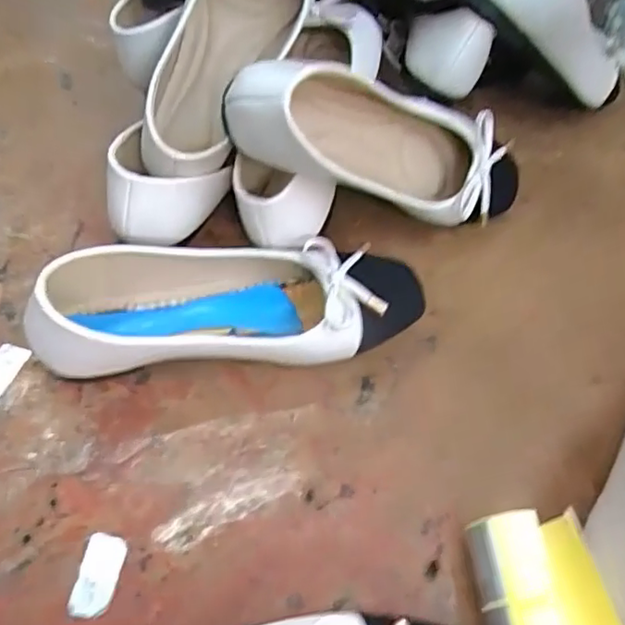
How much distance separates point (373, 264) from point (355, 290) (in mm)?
35

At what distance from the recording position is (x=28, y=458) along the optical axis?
357 millimetres

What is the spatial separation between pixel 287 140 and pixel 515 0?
0.717 feet

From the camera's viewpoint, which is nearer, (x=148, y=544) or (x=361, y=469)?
(x=148, y=544)

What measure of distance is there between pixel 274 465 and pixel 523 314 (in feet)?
0.704

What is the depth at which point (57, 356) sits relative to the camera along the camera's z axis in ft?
1.192

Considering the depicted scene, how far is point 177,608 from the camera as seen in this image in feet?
1.035

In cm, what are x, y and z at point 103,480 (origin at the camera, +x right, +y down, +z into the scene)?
(-12.2, 9.8, 35.4)

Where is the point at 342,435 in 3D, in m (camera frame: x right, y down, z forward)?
(0.019, 0.077, 0.380)

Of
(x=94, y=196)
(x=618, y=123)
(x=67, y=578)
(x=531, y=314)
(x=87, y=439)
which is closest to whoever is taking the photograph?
(x=67, y=578)

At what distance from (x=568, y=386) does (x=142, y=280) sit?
0.975 feet

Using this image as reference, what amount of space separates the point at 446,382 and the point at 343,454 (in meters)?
0.090

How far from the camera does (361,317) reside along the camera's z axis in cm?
38.5

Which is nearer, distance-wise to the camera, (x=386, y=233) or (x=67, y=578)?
(x=67, y=578)

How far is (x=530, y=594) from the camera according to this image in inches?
11.80

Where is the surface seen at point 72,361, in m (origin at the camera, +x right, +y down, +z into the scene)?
(-0.143, 0.029, 0.362)

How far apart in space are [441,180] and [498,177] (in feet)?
0.145

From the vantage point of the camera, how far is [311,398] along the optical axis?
1.280 feet

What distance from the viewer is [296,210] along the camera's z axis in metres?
0.423

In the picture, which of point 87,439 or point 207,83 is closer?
point 87,439

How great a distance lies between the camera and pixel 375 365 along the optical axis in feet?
1.341

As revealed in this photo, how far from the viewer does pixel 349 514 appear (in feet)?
1.150

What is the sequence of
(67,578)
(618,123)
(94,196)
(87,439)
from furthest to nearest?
(618,123), (94,196), (87,439), (67,578)
